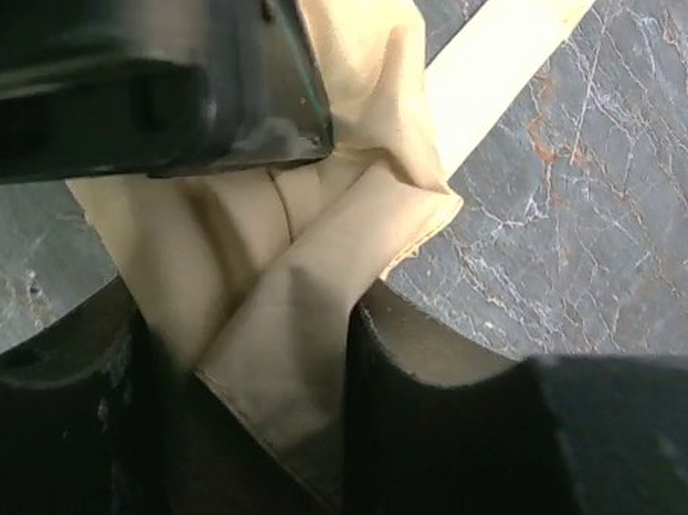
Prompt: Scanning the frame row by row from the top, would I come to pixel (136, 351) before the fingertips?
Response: no

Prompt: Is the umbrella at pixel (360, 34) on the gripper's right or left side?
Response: right

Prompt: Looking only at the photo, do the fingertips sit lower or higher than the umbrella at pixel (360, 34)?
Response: lower

